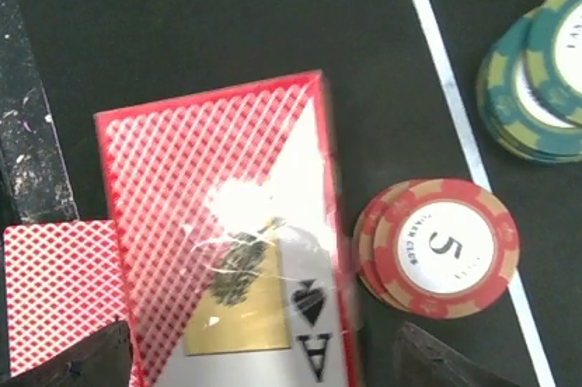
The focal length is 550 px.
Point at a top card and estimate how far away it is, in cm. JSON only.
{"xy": [218, 178], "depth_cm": 14.8}
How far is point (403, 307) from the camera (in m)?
0.162
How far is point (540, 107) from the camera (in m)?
0.139
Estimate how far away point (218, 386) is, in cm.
15.1
